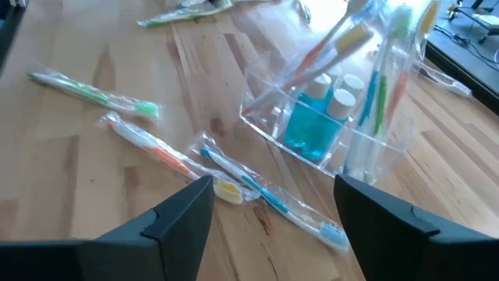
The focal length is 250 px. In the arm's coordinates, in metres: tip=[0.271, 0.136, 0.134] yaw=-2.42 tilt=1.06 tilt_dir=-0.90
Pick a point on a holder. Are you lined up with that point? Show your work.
Holder: pixel (267, 118)
Going straight down, the gripper lands at: (250, 266)
Offset right in the image: about 0.020 m
Offset up in the image: about 0.181 m
Image right, in the arm's axes = (cos(yaw), sin(yaw)) = (cos(-2.42), sin(-2.42)) = (-0.751, -0.661)
Image up, in the arm's axes = (-sin(yaw), cos(yaw)) = (0.661, -0.751)
Move = offset right * image right + offset up * image up = 0.020 * (-0.751, -0.661) + 0.181 * (0.661, -0.751) = (0.105, -0.149) m
New position = tip + move = (0.271, 0.136) + (0.105, -0.149) = (0.376, -0.013) m
Distance to move = sqrt(0.105^2 + (-0.149)^2) = 0.182 m
Lined up (within 0.02 m)? 0.182 >= 0.02, so no
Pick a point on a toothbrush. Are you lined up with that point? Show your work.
Toothbrush: pixel (144, 108)
Going straight down, the gripper lands at: (250, 266)
Offset right in the image: about -0.133 m
Offset up in the image: about 0.169 m
Image right, in the arm's axes = (cos(yaw), sin(yaw)) = (cos(-2.42), sin(-2.42)) = (-0.751, -0.661)
Image up, in the arm's axes = (-sin(yaw), cos(yaw)) = (0.661, -0.751)
Move = offset right * image right + offset up * image up = -0.133 * (-0.751, -0.661) + 0.169 * (0.661, -0.751) = (0.212, -0.039) m
New position = tip + move = (0.271, 0.136) + (0.212, -0.039) = (0.483, 0.097) m
Distance to move = sqrt(0.212^2 + (-0.039)^2) = 0.216 m
Lined up (within 0.02 m)? 0.216 >= 0.02, so no
